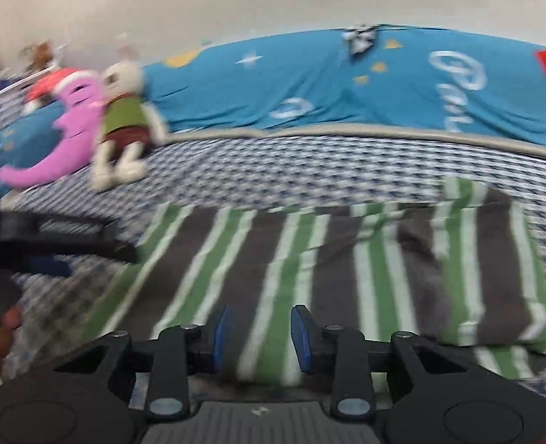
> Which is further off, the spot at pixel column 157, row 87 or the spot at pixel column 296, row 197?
The spot at pixel column 157, row 87.
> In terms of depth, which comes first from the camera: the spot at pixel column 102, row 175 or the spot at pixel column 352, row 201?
The spot at pixel column 352, row 201.
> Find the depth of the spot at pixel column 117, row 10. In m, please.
0.685 m.
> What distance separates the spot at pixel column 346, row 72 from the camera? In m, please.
0.479 m.
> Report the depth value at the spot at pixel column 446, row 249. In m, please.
0.241 m.
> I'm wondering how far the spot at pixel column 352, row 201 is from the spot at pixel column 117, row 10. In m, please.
0.857 m.
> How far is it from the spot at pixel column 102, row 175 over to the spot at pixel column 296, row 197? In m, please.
0.364 m.
